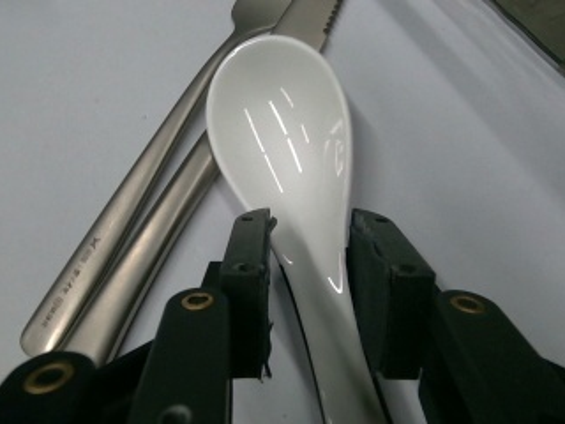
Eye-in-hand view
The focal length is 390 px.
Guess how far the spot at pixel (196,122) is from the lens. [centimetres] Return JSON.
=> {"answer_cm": 13.5}
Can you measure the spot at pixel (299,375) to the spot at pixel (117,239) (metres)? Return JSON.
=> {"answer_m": 0.069}
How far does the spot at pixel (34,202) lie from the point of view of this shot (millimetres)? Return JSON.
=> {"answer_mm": 131}
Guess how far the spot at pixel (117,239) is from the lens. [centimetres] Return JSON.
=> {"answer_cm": 12.1}
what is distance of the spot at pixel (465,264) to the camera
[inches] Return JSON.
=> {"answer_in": 4.3}
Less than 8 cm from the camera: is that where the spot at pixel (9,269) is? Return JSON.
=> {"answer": false}
